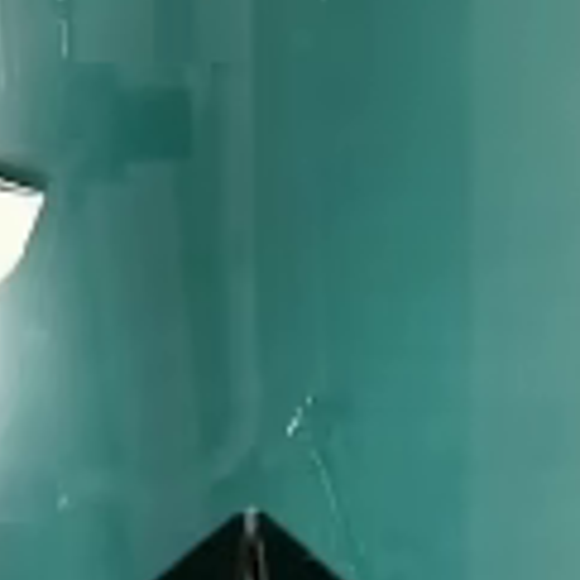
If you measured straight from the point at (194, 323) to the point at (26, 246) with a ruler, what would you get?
around 54 millimeters
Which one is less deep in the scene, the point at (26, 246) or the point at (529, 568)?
the point at (26, 246)
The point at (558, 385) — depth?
around 375 millimeters
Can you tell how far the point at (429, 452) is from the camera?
around 372 millimeters
